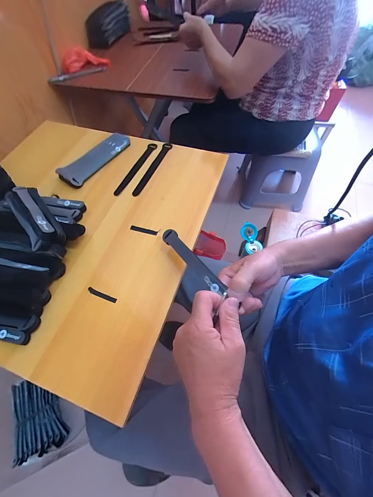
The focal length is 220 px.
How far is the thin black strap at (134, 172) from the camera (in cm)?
56.6
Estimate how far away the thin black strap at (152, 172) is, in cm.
56.0
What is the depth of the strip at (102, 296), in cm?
40.2
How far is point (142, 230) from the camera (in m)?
0.466
